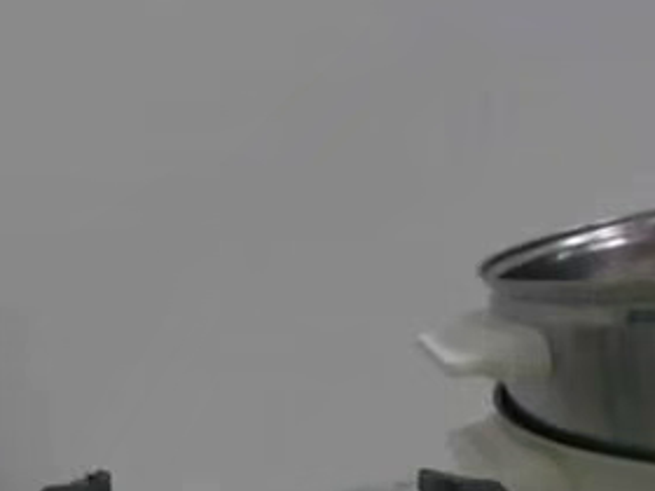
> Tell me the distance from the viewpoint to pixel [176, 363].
691 mm
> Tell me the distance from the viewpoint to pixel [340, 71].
686 mm
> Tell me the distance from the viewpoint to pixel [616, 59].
701 mm
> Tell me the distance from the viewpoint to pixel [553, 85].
699 mm
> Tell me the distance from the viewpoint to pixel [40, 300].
680 mm
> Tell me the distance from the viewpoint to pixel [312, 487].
707 mm
